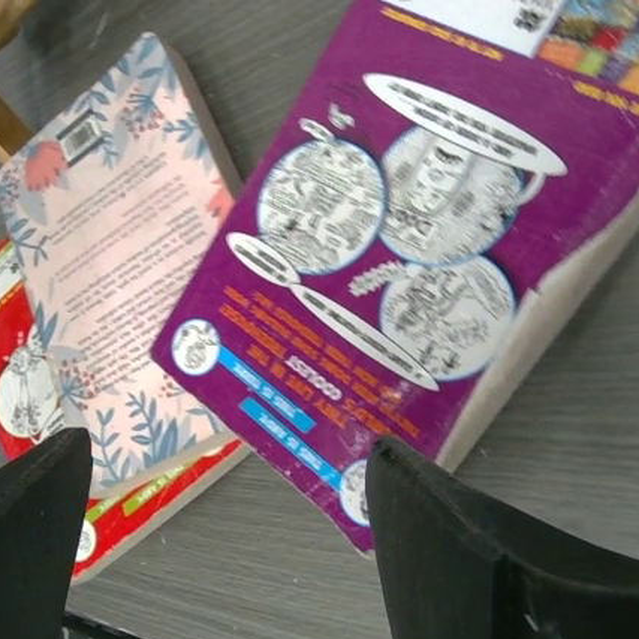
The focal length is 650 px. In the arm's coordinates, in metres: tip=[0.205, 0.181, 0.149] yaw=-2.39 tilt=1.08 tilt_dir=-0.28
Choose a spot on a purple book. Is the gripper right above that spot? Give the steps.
Purple book: at (490, 135)
Going straight down, the gripper lands at: (420, 417)
Error right in the image: about 0.020 m
Error up in the image: about 0.092 m
Image right, in the arm's axes = (cos(yaw), sin(yaw)) = (cos(-2.39), sin(-2.39)) = (-0.731, -0.683)
Image up, in the arm's axes = (-sin(yaw), cos(yaw)) = (0.683, -0.731)
Move = error right * image right + error up * image up = 0.020 * (-0.731, -0.683) + 0.092 * (0.683, -0.731) = (0.048, -0.081) m
New position = tip + move = (0.205, 0.181) + (0.048, -0.081) = (0.253, 0.100) m
Distance to move = sqrt(0.048^2 + (-0.081)^2) = 0.094 m
Lined up (within 0.02 m)? 0.094 >= 0.02, so no
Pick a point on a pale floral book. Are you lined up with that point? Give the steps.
Pale floral book: at (120, 183)
Going straight down, the gripper lands at: (420, 417)
Error right in the image: about -0.160 m
Error up in the image: about 0.107 m
Image right, in the arm's axes = (cos(yaw), sin(yaw)) = (cos(-2.39), sin(-2.39)) = (-0.731, -0.683)
Image up, in the arm's axes = (-sin(yaw), cos(yaw)) = (0.683, -0.731)
Move = error right * image right + error up * image up = -0.160 * (-0.731, -0.683) + 0.107 * (0.683, -0.731) = (0.190, 0.031) m
New position = tip + move = (0.205, 0.181) + (0.190, 0.031) = (0.395, 0.212) m
Distance to move = sqrt(0.190^2 + 0.031^2) = 0.193 m
Lined up (within 0.02 m)? 0.193 >= 0.02, so no
